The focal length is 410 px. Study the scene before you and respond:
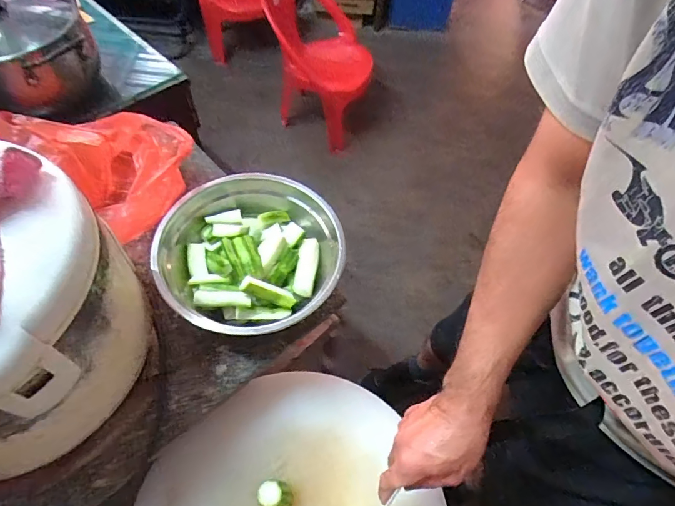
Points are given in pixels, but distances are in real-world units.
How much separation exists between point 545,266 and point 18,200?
0.433m

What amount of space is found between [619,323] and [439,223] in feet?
4.846

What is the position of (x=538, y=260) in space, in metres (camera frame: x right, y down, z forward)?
(0.178, 0.007, 0.366)

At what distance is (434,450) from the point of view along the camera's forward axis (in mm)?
403

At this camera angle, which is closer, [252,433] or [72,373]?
[72,373]

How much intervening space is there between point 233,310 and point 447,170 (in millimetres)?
1459

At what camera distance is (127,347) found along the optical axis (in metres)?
0.424

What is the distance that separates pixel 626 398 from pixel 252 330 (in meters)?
0.345

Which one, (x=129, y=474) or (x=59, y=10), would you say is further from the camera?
(x=59, y=10)

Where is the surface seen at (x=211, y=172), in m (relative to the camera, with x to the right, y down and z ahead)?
(-0.208, -0.133, 0.685)

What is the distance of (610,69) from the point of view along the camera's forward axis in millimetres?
265

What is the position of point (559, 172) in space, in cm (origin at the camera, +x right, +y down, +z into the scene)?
(18.8, -6.8, 35.0)

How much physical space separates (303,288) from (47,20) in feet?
2.256

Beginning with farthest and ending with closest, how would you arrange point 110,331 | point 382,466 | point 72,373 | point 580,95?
point 382,466 → point 110,331 → point 72,373 → point 580,95

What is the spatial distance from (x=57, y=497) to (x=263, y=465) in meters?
0.220

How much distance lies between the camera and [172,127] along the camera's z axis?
1.893 ft

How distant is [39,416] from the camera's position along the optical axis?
339 millimetres

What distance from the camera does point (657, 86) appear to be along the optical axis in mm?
221

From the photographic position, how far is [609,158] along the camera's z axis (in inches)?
10.32

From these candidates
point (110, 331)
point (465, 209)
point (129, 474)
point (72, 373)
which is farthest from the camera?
point (465, 209)

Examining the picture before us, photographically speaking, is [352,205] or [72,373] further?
[352,205]

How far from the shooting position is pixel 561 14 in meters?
0.305

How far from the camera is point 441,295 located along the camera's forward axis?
149.7 centimetres
